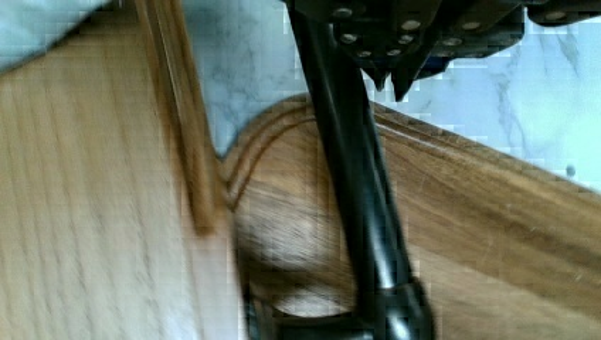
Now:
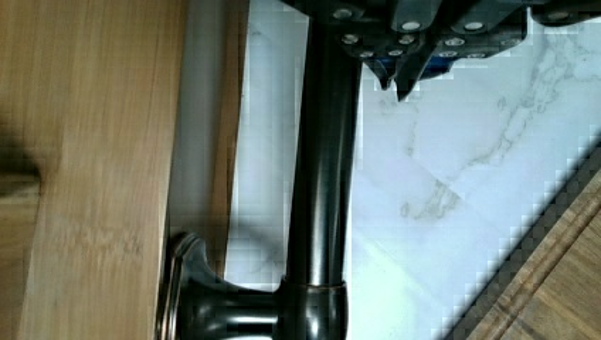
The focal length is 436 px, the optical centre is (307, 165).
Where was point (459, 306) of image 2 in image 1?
out of view
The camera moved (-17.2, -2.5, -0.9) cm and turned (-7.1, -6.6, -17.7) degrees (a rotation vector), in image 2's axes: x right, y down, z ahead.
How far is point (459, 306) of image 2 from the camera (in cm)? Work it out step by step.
Match in image 1: out of view, so can't triangulate
Estimated depth ≈ 23.5 cm
